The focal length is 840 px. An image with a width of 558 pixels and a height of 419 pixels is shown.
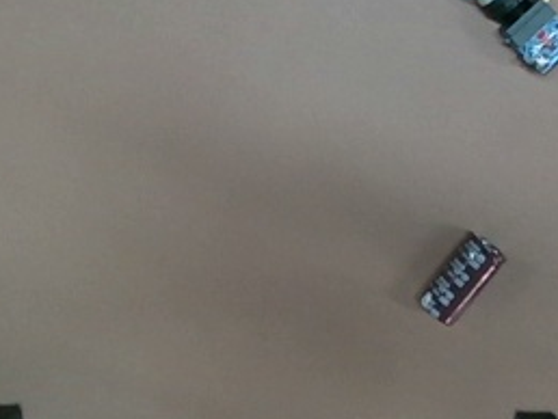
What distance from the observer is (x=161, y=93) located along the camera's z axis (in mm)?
595

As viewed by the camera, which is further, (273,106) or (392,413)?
(392,413)

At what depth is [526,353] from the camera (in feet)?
1.993

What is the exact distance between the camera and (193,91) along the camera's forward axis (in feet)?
1.942

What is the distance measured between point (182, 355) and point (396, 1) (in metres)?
0.302

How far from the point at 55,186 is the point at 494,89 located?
12.68 inches

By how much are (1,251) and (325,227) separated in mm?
241

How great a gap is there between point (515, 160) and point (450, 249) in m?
0.078

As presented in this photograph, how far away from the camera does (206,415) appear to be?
64.8cm

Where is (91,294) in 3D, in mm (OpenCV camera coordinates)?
(-137, 62, 636)

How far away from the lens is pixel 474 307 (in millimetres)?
604

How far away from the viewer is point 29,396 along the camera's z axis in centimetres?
66.1

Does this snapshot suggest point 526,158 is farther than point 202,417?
No

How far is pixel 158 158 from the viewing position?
0.606 m

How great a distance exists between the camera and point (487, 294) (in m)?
0.601

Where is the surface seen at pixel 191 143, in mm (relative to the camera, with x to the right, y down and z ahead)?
(-62, -48, 601)

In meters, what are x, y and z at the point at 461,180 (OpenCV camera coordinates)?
(0.129, -0.021, 0.584)

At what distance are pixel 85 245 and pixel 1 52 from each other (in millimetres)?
151

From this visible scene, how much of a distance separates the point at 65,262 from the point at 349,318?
0.212 meters

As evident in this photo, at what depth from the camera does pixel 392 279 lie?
60.7 centimetres

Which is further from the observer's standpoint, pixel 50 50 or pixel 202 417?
pixel 202 417
